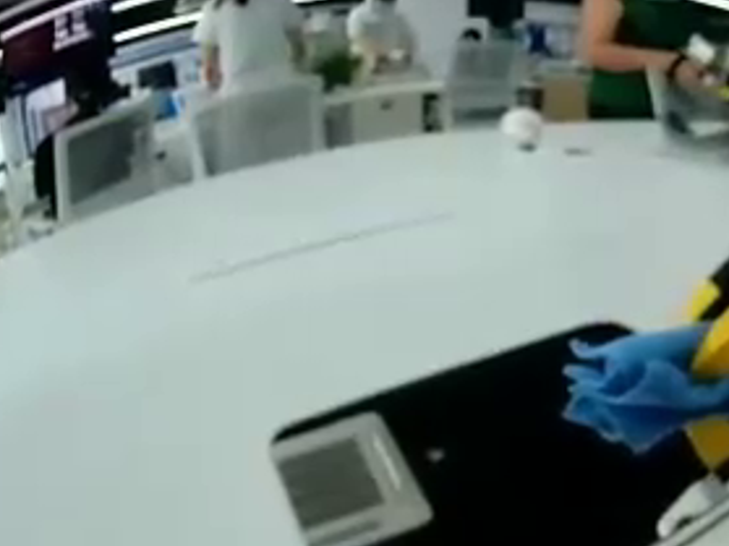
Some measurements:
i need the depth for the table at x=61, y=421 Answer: The distance from the camera to the table at x=61, y=421 is 34.9 centimetres.
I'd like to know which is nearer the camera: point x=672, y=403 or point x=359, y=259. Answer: Between point x=359, y=259 and point x=672, y=403, the nearer to the camera turns out to be point x=672, y=403.
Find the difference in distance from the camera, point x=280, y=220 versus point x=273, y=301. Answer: With point x=273, y=301 set to zero depth, point x=280, y=220 sits at 22.9 centimetres.
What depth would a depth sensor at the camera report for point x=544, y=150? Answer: Point x=544, y=150 is at a depth of 92.7 centimetres.
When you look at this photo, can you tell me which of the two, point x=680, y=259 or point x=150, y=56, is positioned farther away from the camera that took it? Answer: Of point x=680, y=259 and point x=150, y=56, the one with the larger depth is point x=150, y=56.
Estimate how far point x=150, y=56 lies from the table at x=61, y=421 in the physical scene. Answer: The Euclidean distance from the table at x=61, y=421 to point x=150, y=56 measures 682.7 centimetres.
